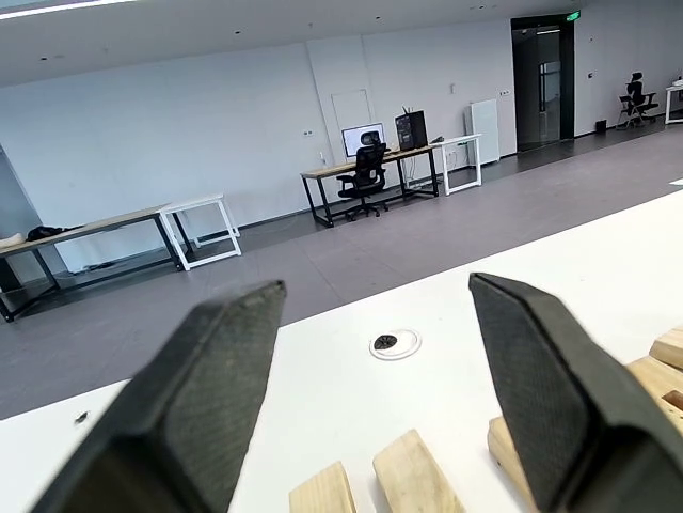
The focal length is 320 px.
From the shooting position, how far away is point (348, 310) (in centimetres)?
46.1

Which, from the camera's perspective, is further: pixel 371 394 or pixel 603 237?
pixel 603 237

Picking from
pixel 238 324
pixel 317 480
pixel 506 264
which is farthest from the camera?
pixel 506 264

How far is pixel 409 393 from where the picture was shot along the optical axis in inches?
11.75

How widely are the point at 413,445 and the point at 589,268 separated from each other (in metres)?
0.366

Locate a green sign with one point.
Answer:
[573,15]

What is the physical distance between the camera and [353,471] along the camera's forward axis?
235 mm

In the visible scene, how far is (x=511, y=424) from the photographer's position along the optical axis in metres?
0.077

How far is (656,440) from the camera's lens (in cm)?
4.5

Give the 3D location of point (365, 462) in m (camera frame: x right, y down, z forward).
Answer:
(0.008, 0.141, 0.242)

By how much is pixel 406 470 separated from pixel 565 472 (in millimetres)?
190

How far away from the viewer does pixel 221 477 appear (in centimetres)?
6.5

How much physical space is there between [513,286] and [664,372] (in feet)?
0.837

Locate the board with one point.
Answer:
[668,346]

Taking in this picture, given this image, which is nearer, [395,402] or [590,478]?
[590,478]

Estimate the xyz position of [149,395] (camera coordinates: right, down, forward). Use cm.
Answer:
(-3.4, 2.0, 5.4)

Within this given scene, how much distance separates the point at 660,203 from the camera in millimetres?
592

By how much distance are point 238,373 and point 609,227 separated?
0.662 m

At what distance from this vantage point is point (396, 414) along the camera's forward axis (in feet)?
0.917
